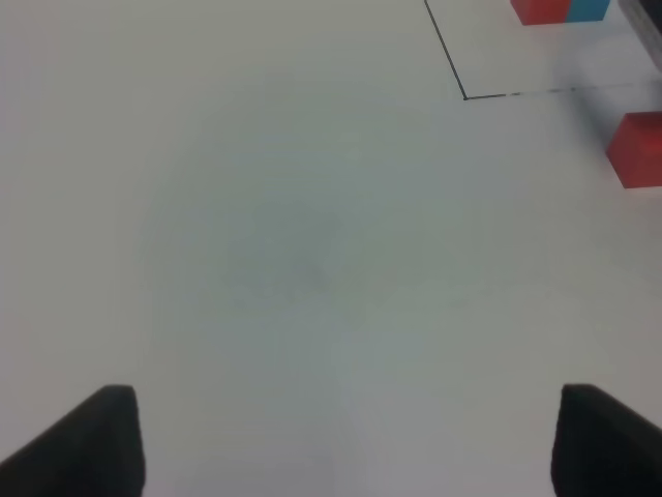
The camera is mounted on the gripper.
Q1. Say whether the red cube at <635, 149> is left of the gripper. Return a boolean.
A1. false

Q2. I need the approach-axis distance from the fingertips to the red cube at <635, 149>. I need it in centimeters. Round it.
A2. 35

